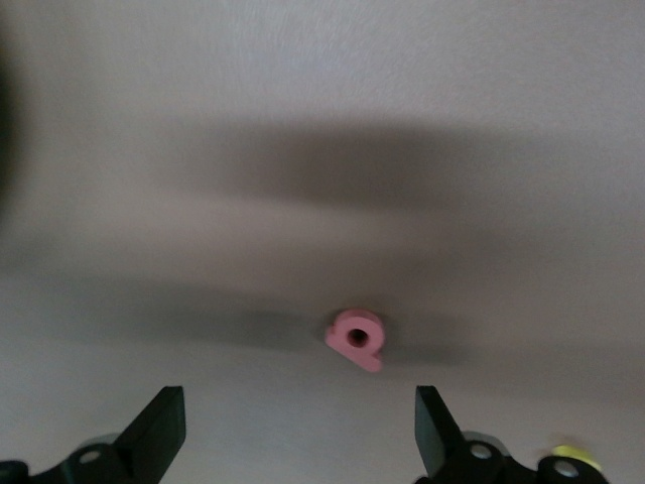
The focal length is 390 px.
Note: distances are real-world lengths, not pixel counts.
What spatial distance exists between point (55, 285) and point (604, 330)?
0.273m

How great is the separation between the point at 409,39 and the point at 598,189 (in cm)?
10.1

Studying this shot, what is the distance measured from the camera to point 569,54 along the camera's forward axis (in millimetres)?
146

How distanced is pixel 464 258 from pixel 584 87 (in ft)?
0.269

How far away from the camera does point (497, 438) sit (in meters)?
0.220

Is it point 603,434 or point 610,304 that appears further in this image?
point 603,434

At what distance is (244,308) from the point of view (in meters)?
0.194

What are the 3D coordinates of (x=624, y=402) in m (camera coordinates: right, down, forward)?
(0.159, 0.083, 0.207)

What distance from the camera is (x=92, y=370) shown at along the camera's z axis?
213 millimetres

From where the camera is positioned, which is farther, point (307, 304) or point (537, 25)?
point (307, 304)

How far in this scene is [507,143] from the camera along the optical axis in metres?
0.159

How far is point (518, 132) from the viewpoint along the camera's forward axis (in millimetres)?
157

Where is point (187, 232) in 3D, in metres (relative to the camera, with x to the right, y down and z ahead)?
(-0.064, -0.006, 0.180)

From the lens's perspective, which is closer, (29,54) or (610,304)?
(29,54)

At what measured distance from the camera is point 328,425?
0.726 feet

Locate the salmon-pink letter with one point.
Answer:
[356, 340]

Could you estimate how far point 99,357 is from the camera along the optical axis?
210 mm

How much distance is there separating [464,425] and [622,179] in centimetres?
14.7
